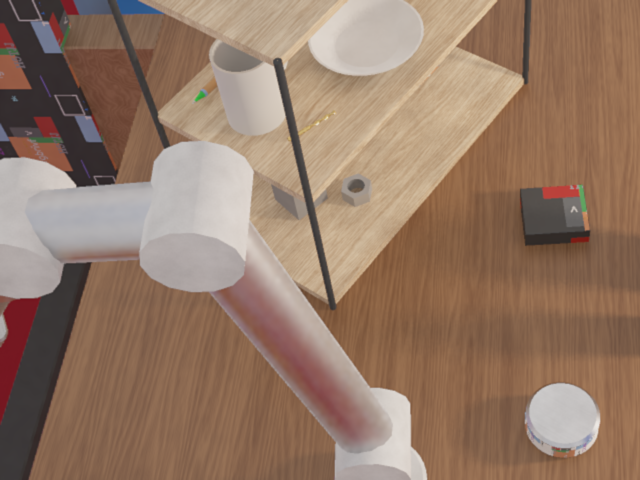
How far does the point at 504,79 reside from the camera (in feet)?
5.233

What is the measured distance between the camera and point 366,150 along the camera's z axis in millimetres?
1550

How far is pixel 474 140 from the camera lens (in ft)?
5.074

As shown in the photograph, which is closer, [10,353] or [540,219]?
[540,219]

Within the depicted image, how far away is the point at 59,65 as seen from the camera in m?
2.175

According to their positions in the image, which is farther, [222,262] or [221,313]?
[221,313]

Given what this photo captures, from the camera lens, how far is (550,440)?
4.046 ft

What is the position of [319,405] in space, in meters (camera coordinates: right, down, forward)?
(0.000, 0.157, 1.020)

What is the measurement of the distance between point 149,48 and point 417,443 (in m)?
1.133

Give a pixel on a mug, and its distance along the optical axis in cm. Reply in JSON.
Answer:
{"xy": [247, 90], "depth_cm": 123.1}

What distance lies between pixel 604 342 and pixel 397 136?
43.0cm

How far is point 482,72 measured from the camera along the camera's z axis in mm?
1609

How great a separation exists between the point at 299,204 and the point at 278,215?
0.048m

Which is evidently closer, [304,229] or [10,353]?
[304,229]

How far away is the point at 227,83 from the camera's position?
4.028ft

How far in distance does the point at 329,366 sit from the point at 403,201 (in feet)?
1.777

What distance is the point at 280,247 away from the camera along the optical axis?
147.0 cm

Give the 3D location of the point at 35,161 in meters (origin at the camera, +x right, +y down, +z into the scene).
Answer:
(-0.235, -0.065, 0.885)

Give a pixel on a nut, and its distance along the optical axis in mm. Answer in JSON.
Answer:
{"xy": [358, 196], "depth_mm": 1478}
